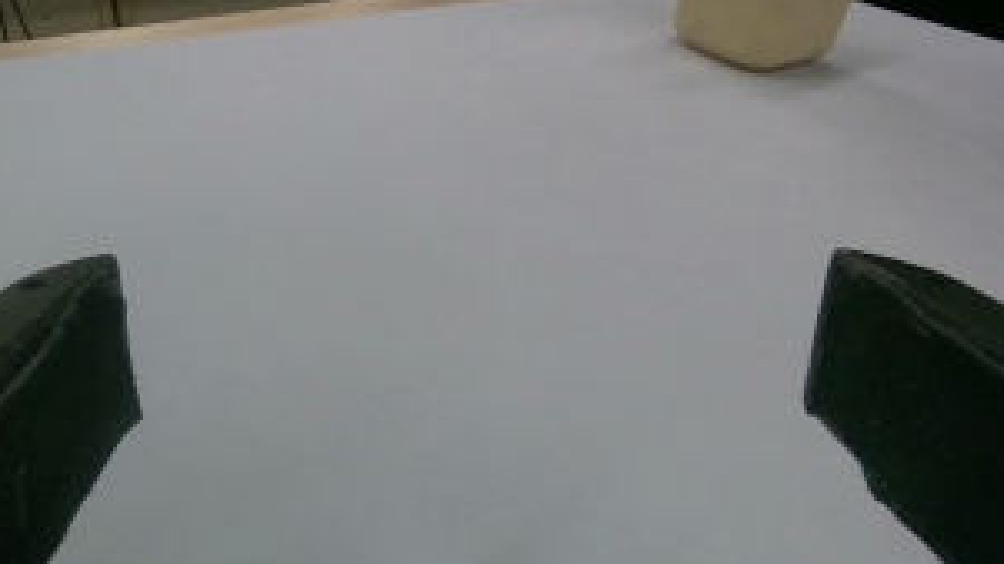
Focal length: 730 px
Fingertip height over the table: 8.5 cm
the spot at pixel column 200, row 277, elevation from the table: 0.0 cm
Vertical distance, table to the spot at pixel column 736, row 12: 3.4 cm
